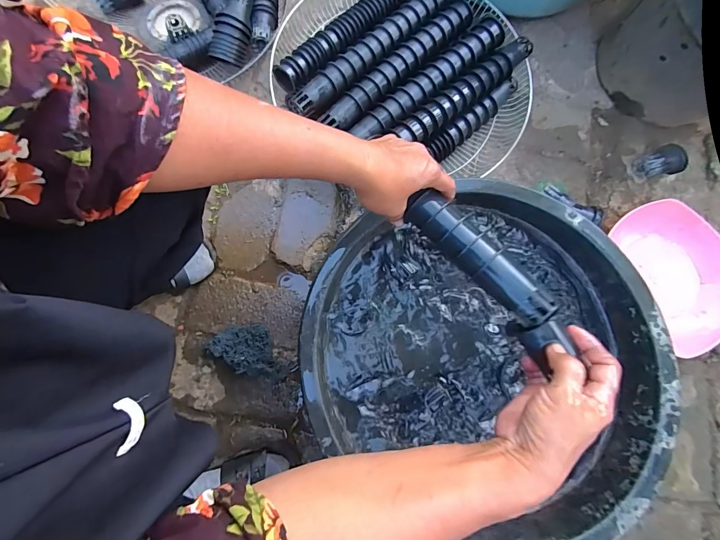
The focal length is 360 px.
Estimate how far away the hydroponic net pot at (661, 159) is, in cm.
64.4
